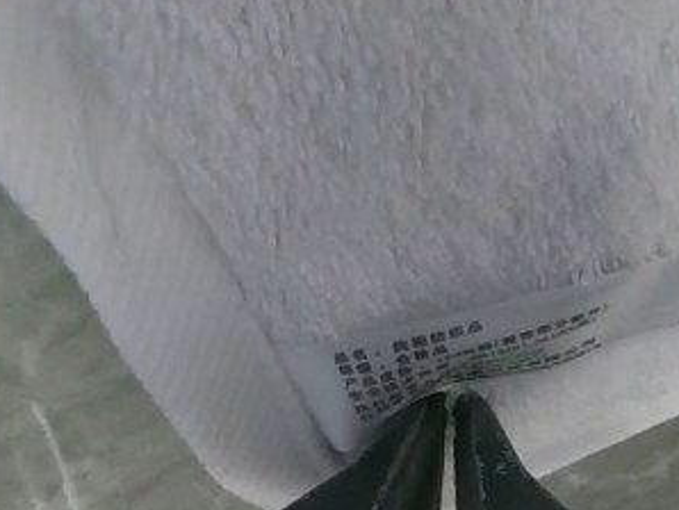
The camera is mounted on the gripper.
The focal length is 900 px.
Q1. Looking at this photo, is pixel column 643, row 354 or pixel column 99, row 253 farther from where the picture was taken?
A1. pixel column 643, row 354

Q2. What depth would a depth sensor at the camera report for pixel column 217, row 83? Round it.
A2. roughly 0.10 metres

Q3. What's the z-distance of pixel column 85, row 470 from the camera? Round it.
A3. roughly 0.15 metres

Q4. When you look at this photo, can you tell me which of the two, pixel column 108, row 128 or pixel column 623, row 433, is positioned farther away from the camera that took it?
A4. pixel column 623, row 433

Q5. please estimate depth for pixel column 308, row 451
Round it.
A5. roughly 0.15 metres

